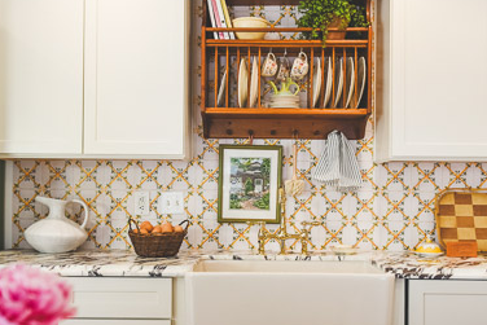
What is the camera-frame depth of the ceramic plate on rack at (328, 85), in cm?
272.1
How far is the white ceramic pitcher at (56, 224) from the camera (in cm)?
270.1
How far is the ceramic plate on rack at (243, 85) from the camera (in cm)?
277.5
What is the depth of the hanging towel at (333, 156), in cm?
287.5
